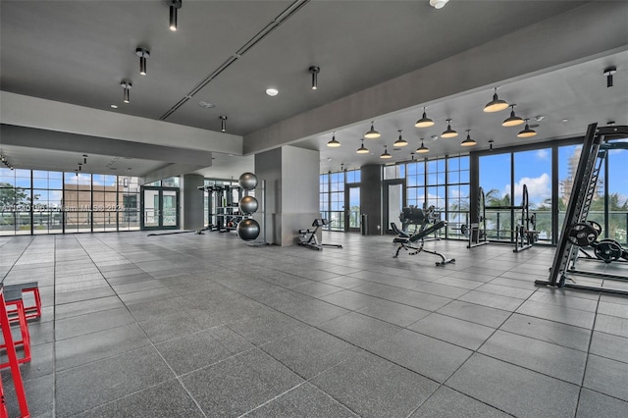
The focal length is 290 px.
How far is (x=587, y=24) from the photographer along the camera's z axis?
326cm

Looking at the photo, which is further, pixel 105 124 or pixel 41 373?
pixel 105 124

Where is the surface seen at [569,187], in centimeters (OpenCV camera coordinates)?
(771, -64, 872)

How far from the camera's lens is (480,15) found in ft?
11.2

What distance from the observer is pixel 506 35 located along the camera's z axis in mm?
3807

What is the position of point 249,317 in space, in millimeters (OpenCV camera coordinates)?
(-671, 1132, 3018)

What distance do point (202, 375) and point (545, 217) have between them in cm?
1085

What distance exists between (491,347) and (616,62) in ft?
15.6

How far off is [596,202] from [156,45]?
11.4m

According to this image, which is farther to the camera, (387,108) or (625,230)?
(625,230)

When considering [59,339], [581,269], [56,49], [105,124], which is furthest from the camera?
[105,124]

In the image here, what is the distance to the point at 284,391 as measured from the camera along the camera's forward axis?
181cm

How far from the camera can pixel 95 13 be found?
335 cm

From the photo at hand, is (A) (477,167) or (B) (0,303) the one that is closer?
(B) (0,303)

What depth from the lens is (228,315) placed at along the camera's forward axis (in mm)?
3076

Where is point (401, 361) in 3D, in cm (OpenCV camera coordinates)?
(65, 113, 215)

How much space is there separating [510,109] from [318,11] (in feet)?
16.6

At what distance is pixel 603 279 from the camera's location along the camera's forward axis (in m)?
4.70

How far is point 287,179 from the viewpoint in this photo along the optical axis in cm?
873

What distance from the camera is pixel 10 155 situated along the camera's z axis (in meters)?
9.91

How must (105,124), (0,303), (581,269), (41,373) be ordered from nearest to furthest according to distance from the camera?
(0,303)
(41,373)
(581,269)
(105,124)

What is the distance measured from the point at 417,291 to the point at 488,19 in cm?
352

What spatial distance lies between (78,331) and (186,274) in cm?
229
